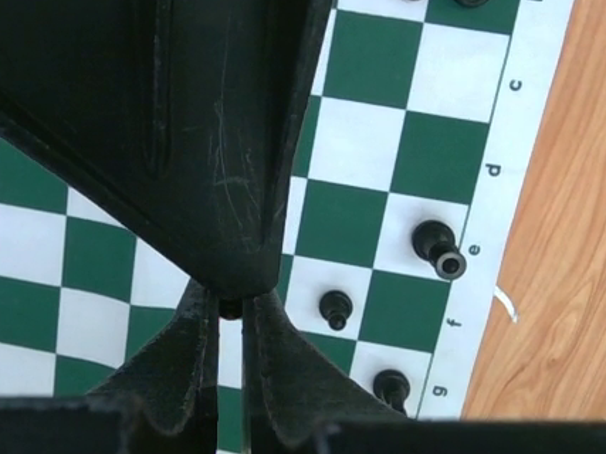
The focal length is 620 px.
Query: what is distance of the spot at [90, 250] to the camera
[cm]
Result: 28.8 centimetres
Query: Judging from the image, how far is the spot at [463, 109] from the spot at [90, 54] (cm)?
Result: 21.3 centimetres
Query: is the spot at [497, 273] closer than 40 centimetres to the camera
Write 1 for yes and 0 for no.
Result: 1
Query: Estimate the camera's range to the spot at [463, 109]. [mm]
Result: 273 millimetres
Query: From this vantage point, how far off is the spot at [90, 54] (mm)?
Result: 87 millimetres
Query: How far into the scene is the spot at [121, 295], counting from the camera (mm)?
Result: 294 millimetres
